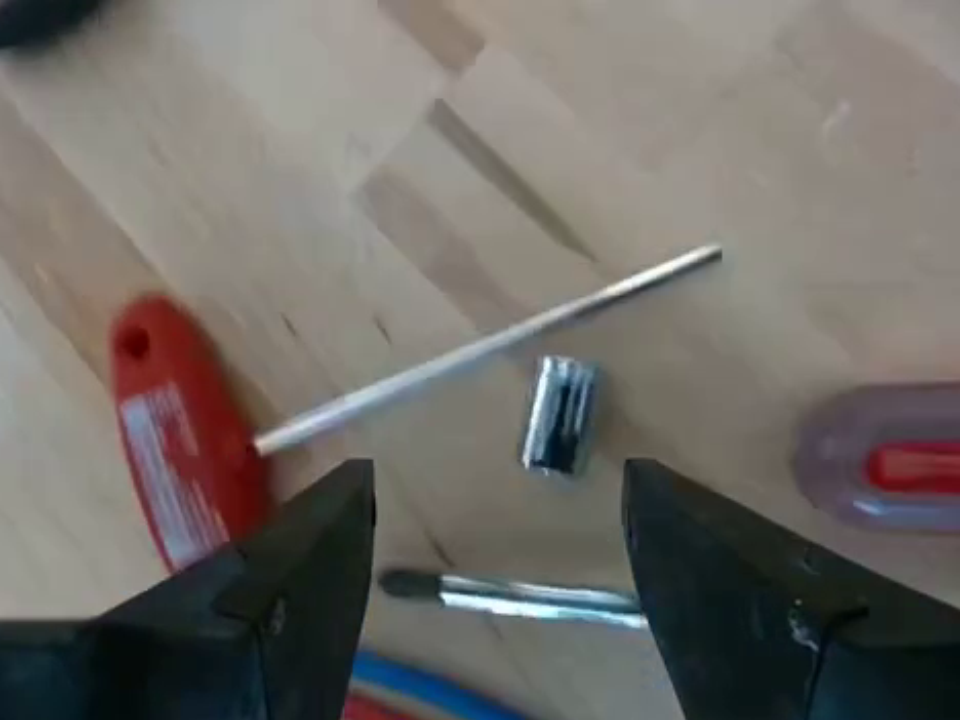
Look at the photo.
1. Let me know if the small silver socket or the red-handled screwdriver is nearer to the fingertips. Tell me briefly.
Looks like the small silver socket.
